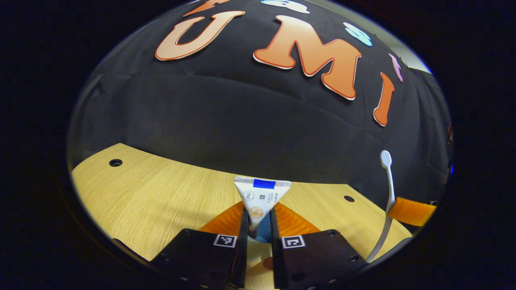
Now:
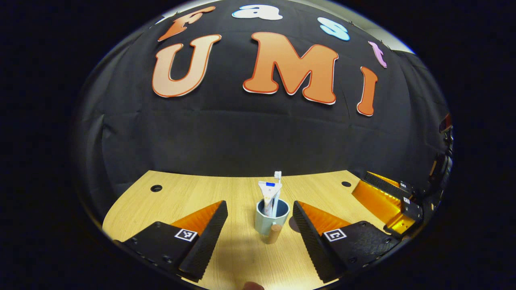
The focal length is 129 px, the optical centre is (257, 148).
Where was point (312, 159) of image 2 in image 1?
[316, 163]
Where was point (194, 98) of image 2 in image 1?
[191, 62]
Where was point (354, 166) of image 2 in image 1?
[355, 181]
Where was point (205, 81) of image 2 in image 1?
[211, 46]
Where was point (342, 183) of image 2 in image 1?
[345, 197]
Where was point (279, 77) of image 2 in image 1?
[297, 55]
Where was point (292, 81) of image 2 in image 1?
[312, 62]
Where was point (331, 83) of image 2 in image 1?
[353, 78]
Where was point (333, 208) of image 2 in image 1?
[337, 227]
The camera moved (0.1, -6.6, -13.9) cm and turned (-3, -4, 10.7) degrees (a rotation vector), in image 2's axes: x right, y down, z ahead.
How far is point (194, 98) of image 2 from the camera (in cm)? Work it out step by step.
Match in image 1: (191, 62)
Lens distortion: too large to triangulate
Depth: about 41.7 cm
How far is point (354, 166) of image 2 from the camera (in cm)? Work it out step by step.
Match in image 1: (355, 181)
Lens distortion: too large to triangulate
Depth: about 63.2 cm
